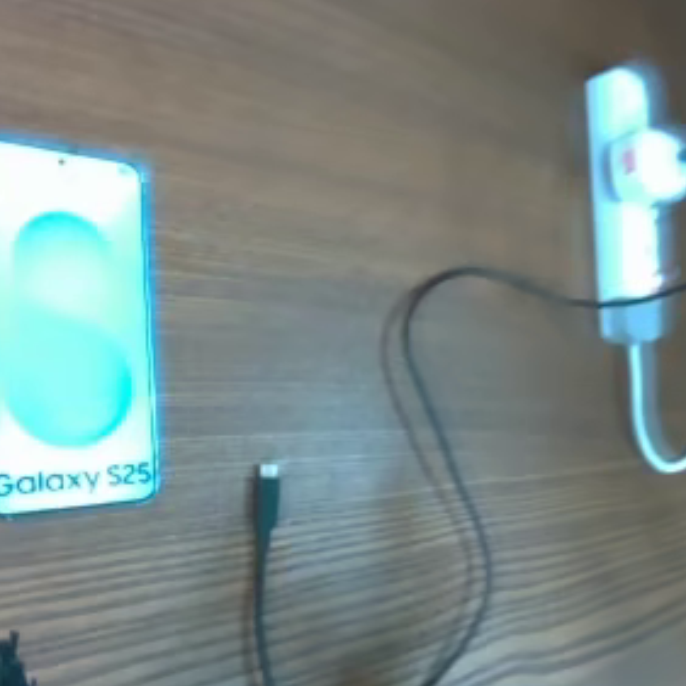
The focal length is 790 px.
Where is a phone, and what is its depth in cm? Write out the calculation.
Location: (59, 259)
Opposite edges: (56, 146), (68, 506)
Apparent size = sqrt((68 - 56)^2 + (506 - 146)^2) = 360 px
Real size: about 14.5 cm
Depth = focal length * real size / apparent size = 790 * 14.5 / 360 = 31.8 cm
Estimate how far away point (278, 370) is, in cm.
39.2
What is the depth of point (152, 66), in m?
0.354
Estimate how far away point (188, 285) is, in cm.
36.1
